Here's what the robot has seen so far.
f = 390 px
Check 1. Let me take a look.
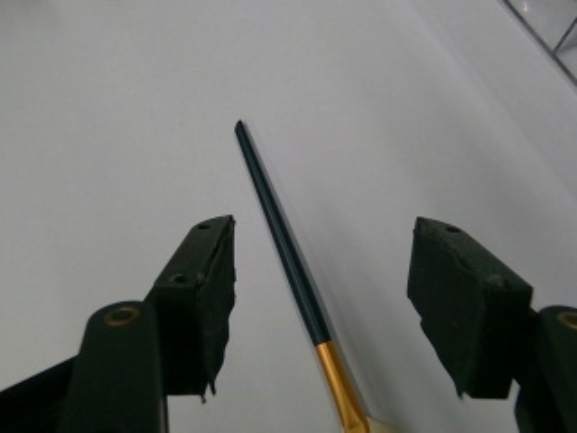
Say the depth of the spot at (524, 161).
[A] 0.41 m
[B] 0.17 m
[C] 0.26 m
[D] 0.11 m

B

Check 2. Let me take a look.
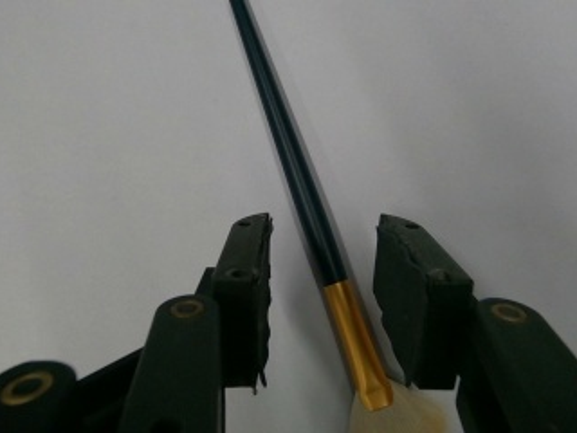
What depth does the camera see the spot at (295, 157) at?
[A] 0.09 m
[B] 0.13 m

B

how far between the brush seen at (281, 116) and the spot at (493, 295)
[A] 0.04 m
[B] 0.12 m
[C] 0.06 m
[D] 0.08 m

D

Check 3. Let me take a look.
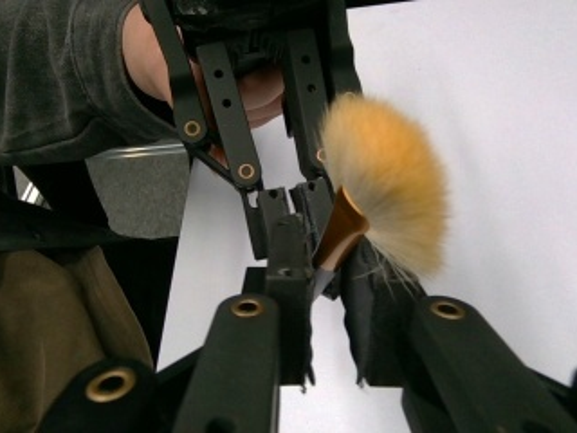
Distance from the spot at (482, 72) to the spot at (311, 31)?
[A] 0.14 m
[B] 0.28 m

B

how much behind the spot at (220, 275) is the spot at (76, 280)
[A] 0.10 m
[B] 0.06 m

A

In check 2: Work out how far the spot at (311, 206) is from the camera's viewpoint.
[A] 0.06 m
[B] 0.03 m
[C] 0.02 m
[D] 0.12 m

D

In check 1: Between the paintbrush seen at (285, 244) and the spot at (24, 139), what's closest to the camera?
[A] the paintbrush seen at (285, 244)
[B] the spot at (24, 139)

A

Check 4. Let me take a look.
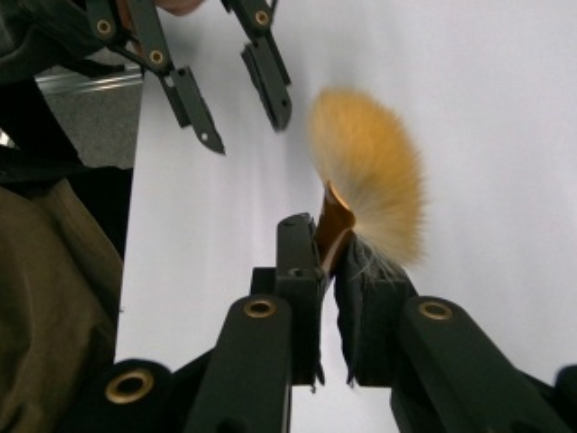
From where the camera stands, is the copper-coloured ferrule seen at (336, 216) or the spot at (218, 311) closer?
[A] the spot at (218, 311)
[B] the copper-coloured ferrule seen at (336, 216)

B

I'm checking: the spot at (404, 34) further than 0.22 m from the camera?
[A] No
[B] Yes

B

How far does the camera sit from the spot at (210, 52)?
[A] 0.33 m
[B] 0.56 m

A

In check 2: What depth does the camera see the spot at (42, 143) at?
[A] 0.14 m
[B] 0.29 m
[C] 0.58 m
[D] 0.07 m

A

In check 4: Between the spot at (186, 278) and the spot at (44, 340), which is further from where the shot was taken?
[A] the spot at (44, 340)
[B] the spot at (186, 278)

A

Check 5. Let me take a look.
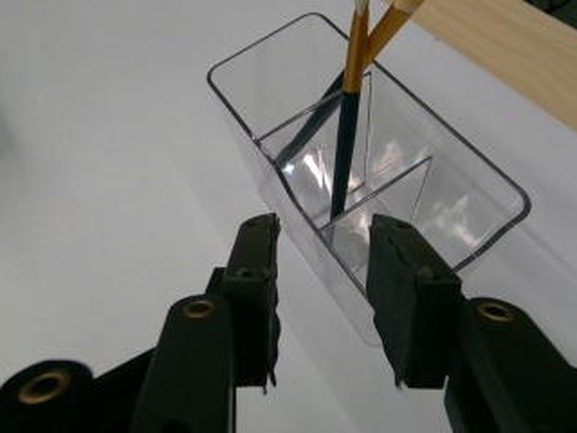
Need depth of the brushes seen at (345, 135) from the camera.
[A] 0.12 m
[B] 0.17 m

B

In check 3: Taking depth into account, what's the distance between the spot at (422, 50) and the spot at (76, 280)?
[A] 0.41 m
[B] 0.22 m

A

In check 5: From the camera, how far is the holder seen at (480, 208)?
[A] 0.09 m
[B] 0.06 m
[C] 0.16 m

C

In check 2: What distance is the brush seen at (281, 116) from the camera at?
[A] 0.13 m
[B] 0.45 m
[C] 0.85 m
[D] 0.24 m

A

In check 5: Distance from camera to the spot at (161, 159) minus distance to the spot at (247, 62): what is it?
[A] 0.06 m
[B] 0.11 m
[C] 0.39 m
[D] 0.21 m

B

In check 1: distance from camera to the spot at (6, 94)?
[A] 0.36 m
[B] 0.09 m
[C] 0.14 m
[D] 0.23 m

D

